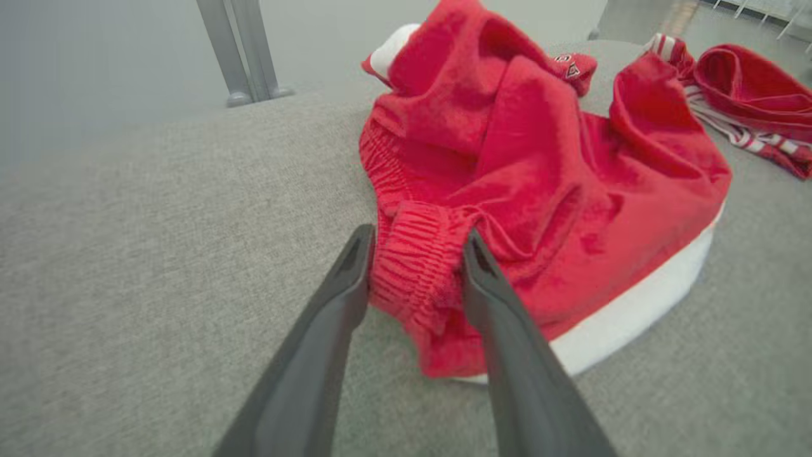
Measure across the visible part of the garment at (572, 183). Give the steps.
True span ≈ 18.7 cm
Edges: (375, 191), (730, 178)
Apparent span = √((730 - 375)² + (191 - 178)²) = 355 px
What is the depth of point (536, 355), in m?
0.065
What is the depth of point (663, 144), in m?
0.178
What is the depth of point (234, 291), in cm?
12.4
